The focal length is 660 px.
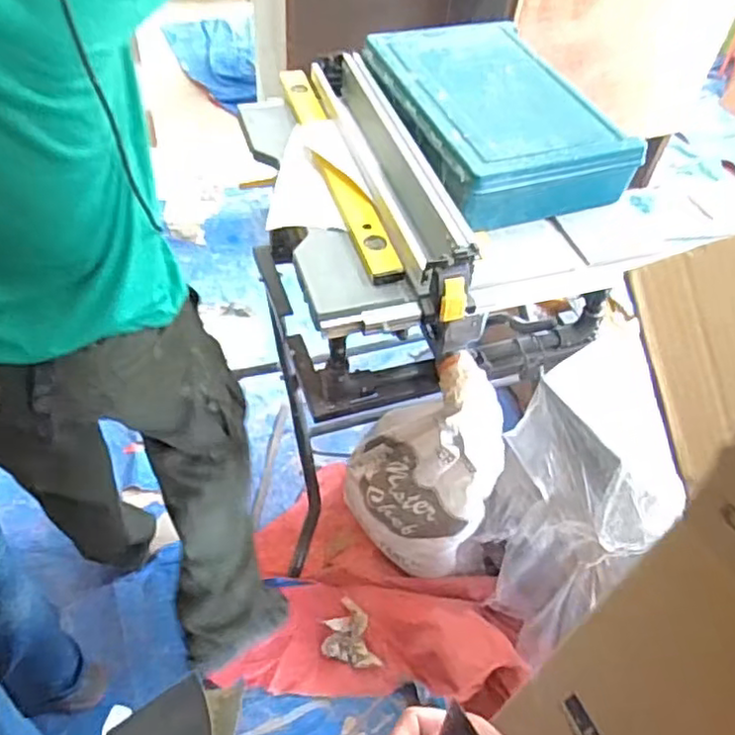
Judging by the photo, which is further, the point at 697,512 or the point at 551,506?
the point at 551,506

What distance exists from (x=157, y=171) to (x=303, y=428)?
150.6 centimetres

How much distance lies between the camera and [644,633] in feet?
1.406

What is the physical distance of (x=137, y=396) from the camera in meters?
0.937

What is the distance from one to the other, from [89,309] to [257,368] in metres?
1.067

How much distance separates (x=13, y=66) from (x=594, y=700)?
693mm

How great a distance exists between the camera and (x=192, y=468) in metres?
1.196

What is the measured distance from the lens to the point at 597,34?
200.8 cm

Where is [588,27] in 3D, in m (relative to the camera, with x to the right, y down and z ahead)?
(0.669, -1.032, 1.980)

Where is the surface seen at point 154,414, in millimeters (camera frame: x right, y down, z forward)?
(-317, 70, 992)

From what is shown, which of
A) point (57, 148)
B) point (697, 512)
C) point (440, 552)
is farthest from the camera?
point (440, 552)

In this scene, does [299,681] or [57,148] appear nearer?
[57,148]

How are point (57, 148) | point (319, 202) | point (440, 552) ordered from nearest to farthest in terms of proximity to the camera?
point (57, 148) → point (319, 202) → point (440, 552)

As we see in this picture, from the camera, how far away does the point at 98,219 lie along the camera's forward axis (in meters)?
0.729

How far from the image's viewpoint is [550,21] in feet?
6.280

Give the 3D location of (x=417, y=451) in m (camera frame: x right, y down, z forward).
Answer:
(0.101, 0.168, 1.330)

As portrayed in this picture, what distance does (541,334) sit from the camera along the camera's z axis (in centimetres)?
131.1

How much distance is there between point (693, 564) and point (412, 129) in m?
0.929

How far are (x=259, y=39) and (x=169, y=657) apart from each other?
1.643 metres

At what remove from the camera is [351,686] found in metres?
1.414

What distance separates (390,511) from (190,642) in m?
0.444

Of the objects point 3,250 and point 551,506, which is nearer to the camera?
point 3,250

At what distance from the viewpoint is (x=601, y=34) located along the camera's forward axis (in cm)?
201.0
